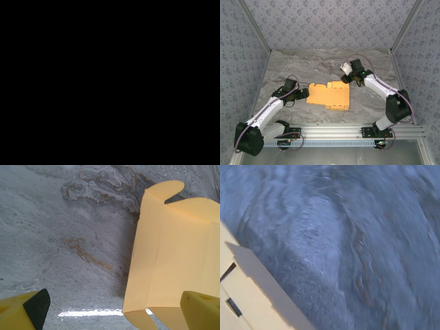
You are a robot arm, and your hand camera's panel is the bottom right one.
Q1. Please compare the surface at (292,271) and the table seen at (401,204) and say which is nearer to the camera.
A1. surface at (292,271)

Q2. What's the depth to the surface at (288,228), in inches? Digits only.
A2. 9.5

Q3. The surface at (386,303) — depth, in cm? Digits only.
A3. 23.0

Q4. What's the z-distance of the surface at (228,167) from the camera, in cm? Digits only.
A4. 25.4

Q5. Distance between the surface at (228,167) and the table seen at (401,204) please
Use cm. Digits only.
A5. 19.0

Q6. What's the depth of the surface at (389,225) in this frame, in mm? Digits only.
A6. 256

